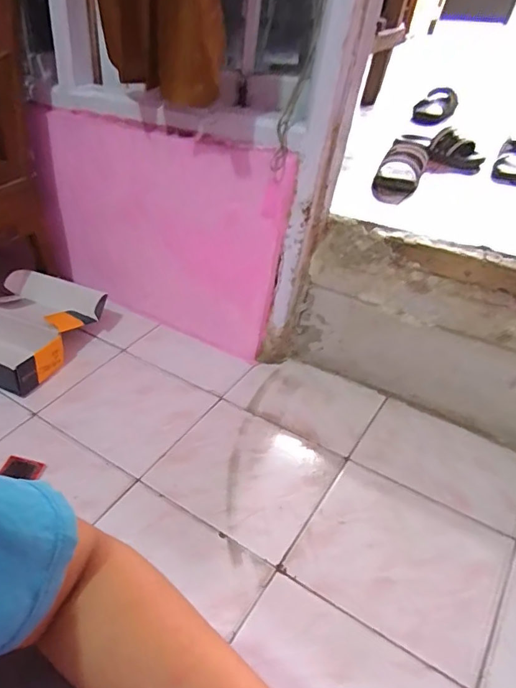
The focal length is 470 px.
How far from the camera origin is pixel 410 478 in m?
0.96

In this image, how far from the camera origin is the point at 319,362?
4.012ft

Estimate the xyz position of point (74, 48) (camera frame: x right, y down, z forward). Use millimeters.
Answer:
(-451, -694, 1163)

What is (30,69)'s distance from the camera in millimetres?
1274

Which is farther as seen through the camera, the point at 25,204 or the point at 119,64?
the point at 25,204

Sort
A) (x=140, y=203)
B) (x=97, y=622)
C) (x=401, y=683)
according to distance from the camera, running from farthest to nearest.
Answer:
1. (x=140, y=203)
2. (x=401, y=683)
3. (x=97, y=622)

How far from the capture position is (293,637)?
0.67 meters

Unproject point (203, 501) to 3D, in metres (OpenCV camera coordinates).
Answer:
(-0.105, 0.300, 0.852)

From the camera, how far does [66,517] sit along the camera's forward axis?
261 mm

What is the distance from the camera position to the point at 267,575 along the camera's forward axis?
2.458 feet

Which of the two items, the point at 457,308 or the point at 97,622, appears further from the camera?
the point at 457,308

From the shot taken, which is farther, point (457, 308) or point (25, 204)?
point (25, 204)

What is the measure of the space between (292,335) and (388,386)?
25.1 centimetres

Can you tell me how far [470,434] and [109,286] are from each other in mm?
977

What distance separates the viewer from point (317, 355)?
1.22 metres

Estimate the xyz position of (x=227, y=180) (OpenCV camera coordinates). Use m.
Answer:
(-0.078, -0.326, 1.039)

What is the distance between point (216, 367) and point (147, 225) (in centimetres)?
41.7

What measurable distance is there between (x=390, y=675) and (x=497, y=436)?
0.59 meters

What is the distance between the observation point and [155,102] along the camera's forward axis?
1041mm

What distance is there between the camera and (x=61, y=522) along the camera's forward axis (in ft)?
0.83

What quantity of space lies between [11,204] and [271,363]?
78.5 cm

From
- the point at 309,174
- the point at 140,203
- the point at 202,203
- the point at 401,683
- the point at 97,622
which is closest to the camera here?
the point at 97,622

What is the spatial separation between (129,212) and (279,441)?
715 mm
